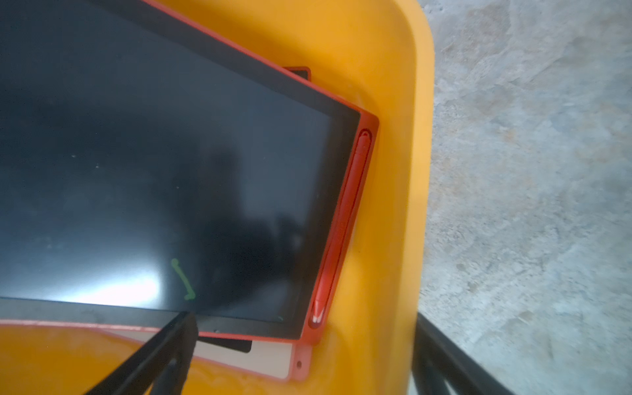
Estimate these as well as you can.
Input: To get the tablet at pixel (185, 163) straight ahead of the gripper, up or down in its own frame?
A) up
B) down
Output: A) up
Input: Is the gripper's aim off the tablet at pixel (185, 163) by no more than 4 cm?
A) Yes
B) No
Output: B) No
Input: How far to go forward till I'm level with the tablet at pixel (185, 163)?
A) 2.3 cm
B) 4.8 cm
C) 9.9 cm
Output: B) 4.8 cm
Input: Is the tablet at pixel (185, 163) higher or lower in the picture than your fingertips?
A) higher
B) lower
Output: A) higher
